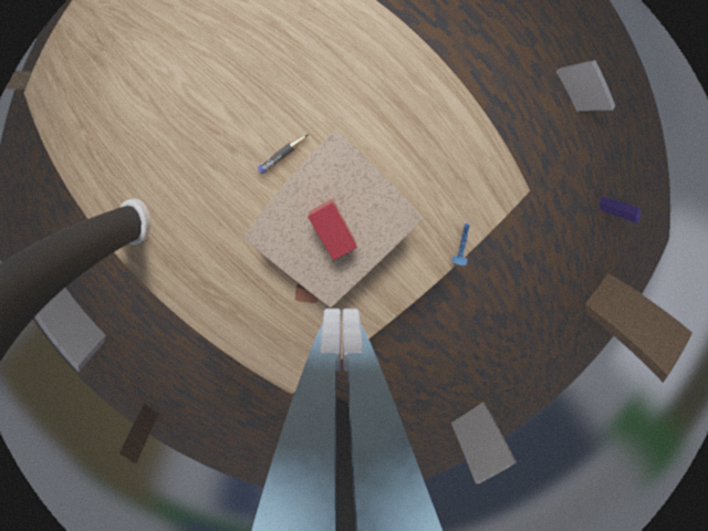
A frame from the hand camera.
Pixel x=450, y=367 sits 179.5 cm from the camera.
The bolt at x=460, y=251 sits 41.0 cm from the camera.
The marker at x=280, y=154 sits 32.5 cm from the camera.
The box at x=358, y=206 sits 29.1 cm from the camera.
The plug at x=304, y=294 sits 41.9 cm from the camera.
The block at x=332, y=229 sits 26.0 cm from the camera.
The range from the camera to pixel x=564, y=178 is 123.6 cm.
